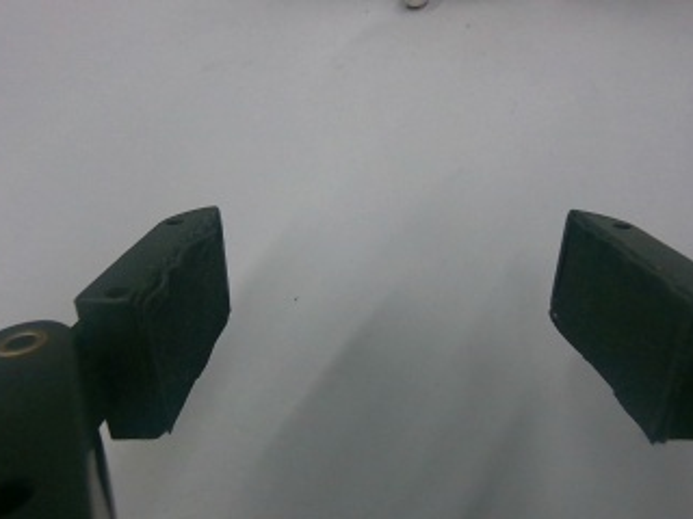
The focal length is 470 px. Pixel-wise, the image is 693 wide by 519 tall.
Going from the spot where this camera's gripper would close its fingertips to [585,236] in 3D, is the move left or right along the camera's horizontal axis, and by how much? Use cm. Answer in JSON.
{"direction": "right", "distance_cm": 3.3}

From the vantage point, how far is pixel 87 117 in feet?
0.668

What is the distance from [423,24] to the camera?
192 mm

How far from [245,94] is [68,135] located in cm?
7.8

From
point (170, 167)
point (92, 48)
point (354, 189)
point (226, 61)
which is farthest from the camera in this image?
point (92, 48)

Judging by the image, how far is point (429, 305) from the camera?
129 millimetres

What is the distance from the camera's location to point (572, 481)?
0.101 metres

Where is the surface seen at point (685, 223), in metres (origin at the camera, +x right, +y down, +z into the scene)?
(0.094, -0.010, 0.126)

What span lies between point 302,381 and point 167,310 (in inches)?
2.17

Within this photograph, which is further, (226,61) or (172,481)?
(226,61)

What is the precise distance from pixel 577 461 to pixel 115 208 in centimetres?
16.4

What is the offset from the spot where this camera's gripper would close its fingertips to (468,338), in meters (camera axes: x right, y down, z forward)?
(0.024, 0.025, 0.014)

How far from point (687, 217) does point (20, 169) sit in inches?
9.40

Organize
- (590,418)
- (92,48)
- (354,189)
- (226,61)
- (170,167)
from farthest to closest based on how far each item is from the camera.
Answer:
1. (92,48)
2. (226,61)
3. (170,167)
4. (354,189)
5. (590,418)

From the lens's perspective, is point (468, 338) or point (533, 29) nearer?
point (468, 338)

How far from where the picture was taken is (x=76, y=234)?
169mm

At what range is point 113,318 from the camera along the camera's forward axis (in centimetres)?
7.1

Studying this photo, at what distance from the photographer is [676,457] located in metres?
0.099

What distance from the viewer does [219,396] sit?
127mm

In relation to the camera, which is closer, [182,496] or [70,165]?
[182,496]

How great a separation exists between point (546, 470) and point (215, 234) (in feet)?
0.293

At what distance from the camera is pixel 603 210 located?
0.132m

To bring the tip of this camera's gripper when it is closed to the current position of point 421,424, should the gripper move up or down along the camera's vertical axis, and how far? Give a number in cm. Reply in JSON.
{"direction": "down", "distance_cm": 4.5}

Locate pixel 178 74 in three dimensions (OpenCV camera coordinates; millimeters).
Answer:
(-73, -81, 207)

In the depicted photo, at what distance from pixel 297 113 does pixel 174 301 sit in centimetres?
11.7

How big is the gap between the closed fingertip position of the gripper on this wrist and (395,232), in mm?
36

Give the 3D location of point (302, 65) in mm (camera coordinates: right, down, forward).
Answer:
(-18, -80, 194)
